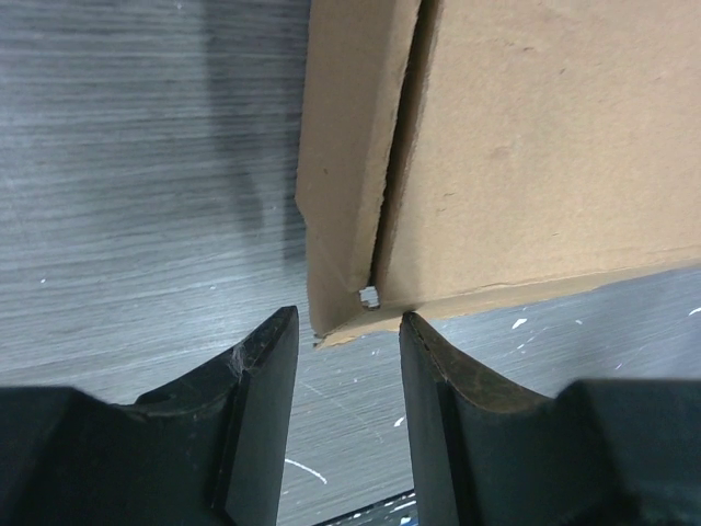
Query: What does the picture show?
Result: Two dark gripper fingers are at the corner of a brown cardboard box on a grey, wood-grained surface.
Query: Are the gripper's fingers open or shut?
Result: Open
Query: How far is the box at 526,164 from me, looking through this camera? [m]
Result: The box at 526,164 sits about 0.12 m away.
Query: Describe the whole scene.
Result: A brown cardboard box, partly out of view, sits on a grey surface with a wood-like grain and scattered white marks. Two dark gripper fingers reach in from the bottom on either side of the box's near corner. A bit of something dark with light marks shows at the bottom edge.
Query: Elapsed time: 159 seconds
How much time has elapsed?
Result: 159 seconds
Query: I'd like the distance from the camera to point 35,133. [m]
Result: Maybe 0.12 m.
